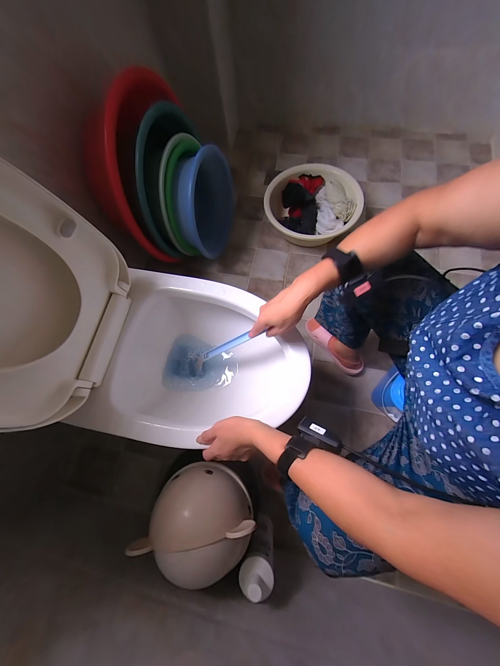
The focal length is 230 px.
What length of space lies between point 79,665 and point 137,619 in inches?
3.71

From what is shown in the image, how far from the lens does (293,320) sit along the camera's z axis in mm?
394

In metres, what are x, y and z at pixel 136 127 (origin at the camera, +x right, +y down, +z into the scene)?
(-0.334, -0.602, 0.676)

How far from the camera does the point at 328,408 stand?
79.7cm

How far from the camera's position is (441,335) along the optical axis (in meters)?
0.277

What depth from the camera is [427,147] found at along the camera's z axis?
1.126 metres

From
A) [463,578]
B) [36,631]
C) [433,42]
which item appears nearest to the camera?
[463,578]

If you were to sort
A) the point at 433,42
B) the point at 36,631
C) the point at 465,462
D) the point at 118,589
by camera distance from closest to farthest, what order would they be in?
1. the point at 465,462
2. the point at 36,631
3. the point at 118,589
4. the point at 433,42

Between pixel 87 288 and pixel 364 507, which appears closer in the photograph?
pixel 364 507

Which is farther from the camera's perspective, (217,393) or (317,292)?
(217,393)

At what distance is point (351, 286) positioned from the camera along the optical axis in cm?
37.5

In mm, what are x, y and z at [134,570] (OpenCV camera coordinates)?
(-250, 514, 497)

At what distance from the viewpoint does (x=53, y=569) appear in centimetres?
45.7

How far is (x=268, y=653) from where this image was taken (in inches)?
15.34

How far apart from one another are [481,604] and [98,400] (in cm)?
57.6

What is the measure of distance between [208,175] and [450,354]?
92.3 cm

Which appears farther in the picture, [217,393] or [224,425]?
[217,393]

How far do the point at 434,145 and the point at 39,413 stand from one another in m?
1.794

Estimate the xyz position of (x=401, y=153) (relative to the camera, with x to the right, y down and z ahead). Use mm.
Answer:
(725, -860, 1103)

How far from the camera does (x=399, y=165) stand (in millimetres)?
1080

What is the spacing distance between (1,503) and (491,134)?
235.4 cm

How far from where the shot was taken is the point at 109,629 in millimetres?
373

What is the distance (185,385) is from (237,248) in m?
0.652
